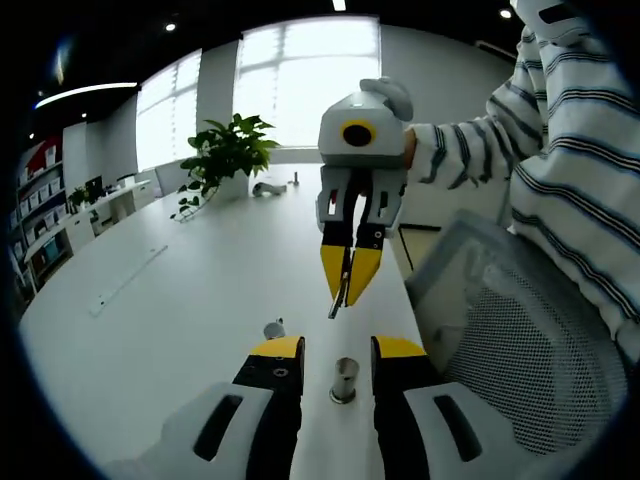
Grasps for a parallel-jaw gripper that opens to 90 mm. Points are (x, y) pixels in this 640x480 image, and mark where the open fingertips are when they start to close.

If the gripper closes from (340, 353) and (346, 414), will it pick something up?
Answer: Yes

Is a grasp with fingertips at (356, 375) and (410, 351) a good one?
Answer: No

